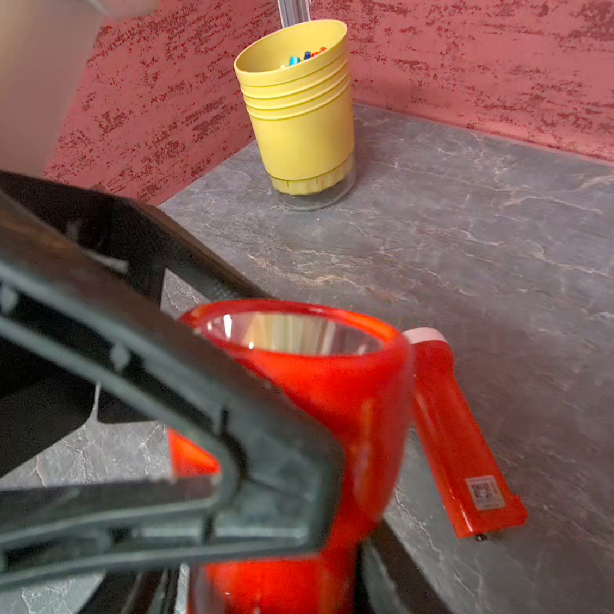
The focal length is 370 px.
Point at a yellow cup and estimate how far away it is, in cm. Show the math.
Position in the image: (296, 98)
Edges: (247, 111), (351, 104)
Span in the image = √((351 − 247)² + (111 − 104)²) = 104 px
Real span ≈ 10.7 cm
Distance from the camera = focal length × real span ÷ span in the image = 370 × 10.7 ÷ 104 = 38.1 cm
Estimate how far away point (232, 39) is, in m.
0.580
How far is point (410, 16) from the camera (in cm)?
46.6
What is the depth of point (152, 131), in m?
0.574
